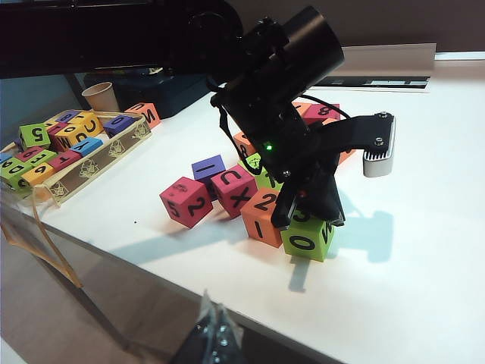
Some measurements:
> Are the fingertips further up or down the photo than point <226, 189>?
In the photo, the fingertips appear further down.
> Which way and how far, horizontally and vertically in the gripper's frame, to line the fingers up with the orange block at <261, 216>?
The sideways and vertical offset from the gripper's axis to the orange block at <261, 216> is 0.9 inches to the right and 7.0 inches down.
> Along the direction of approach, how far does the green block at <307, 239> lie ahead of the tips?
9.5 inches forward.
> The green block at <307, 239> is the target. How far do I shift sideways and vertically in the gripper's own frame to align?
The alignment correction needed for the green block at <307, 239> in the end effector's frame is 2.9 inches to the right and 7.1 inches down.
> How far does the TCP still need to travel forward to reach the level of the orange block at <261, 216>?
That'd be 10.9 inches.
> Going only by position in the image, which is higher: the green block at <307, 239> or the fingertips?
In the image, the green block at <307, 239> appears higher than the fingertips.
